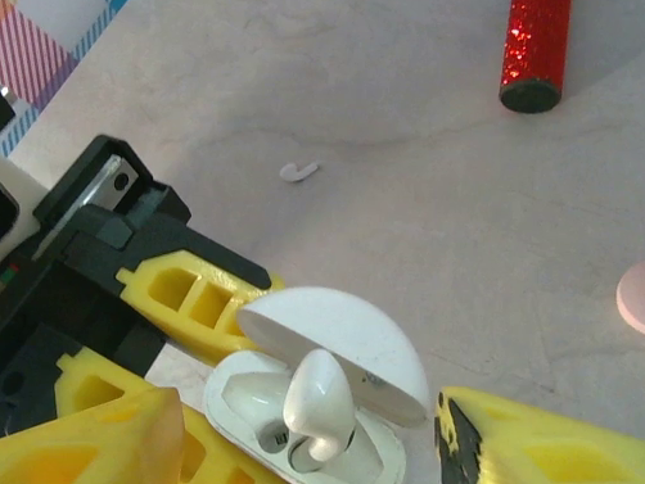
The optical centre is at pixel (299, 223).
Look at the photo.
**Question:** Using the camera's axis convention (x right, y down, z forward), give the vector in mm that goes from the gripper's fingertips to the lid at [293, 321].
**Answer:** (-3, -15, 13)

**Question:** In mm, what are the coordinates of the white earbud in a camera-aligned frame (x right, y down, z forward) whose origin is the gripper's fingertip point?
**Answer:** (2, -1, 1)

